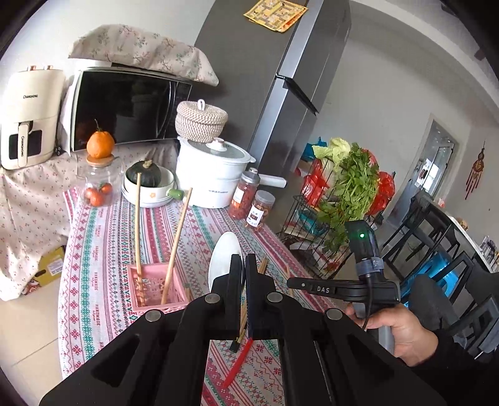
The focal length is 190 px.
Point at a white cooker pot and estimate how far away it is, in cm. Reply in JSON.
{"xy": [212, 168], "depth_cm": 52.4}
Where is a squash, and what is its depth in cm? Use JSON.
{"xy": [151, 174], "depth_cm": 48.7}
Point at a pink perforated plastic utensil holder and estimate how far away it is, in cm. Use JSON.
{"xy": [153, 272], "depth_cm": 26.1}
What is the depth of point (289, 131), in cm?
97.5
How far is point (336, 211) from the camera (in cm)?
46.4
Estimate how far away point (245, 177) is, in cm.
56.2
